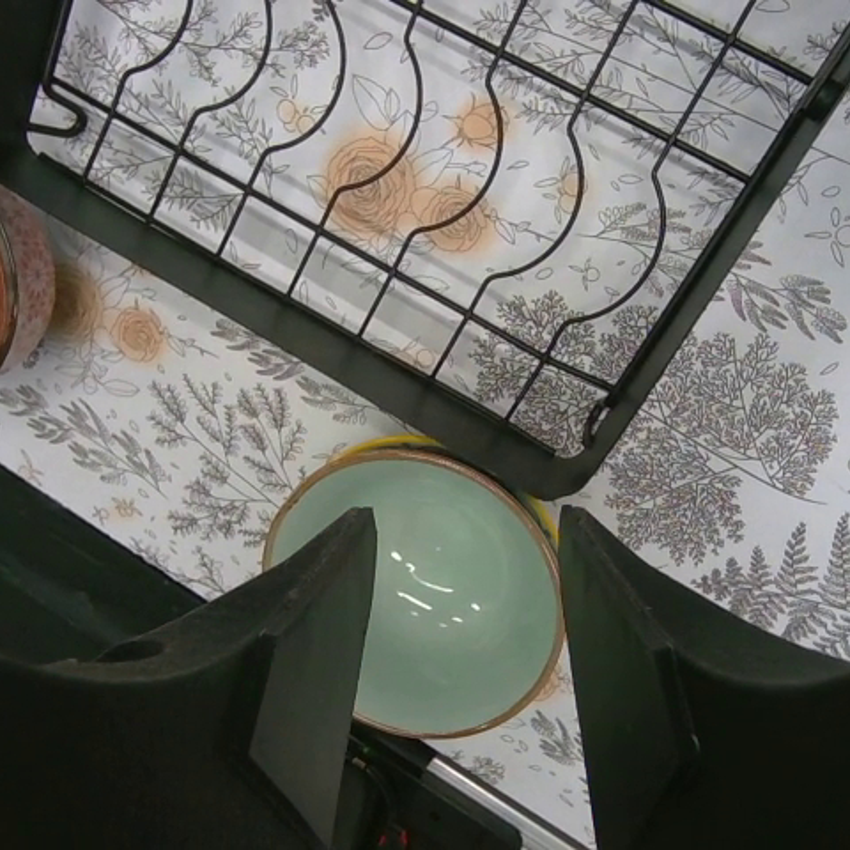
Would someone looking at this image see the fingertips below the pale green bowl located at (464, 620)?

no

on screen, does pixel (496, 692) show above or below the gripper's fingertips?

below

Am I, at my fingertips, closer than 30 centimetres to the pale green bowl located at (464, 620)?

yes

